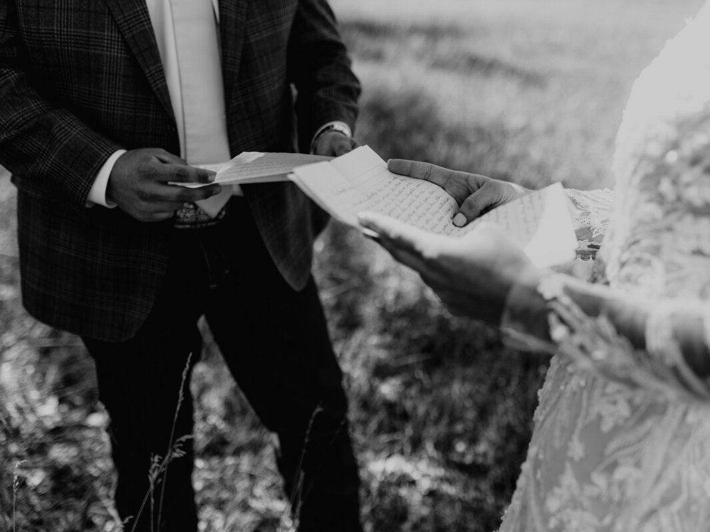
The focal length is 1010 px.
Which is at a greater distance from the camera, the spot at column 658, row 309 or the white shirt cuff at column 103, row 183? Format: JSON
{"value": "white shirt cuff at column 103, row 183"}

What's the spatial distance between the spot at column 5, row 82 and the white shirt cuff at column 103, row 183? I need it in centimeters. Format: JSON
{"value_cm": 20.6}

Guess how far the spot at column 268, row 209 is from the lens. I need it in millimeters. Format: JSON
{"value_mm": 1774}

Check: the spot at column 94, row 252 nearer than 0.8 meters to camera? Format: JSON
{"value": false}

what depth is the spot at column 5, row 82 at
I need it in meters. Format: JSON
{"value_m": 1.526}

